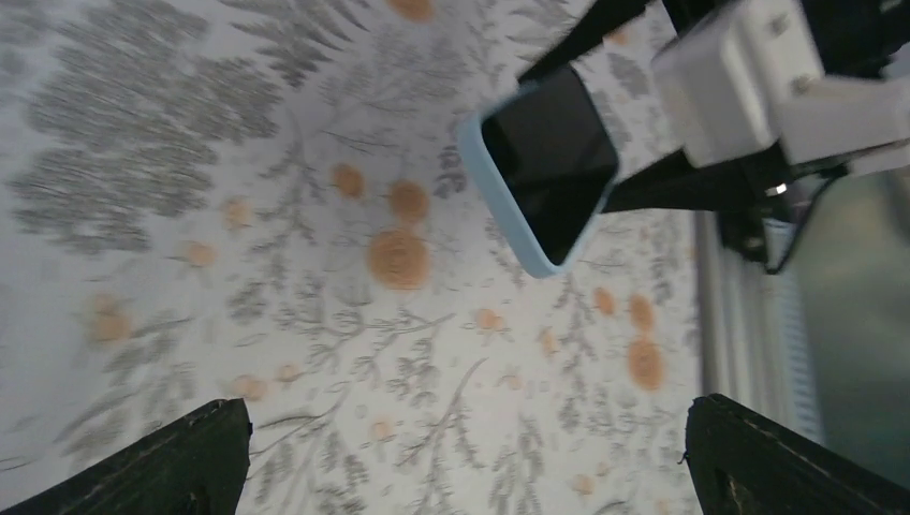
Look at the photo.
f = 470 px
(1) So is the light blue case located at (546, 161) left of the fingers, or right of them?
Solution: The light blue case located at (546, 161)? right.
(2) Which way, up or down in its own camera frame, should the end effector shift to point directly at the light blue case located at (546, 161)?
Solution: In the picture, up.
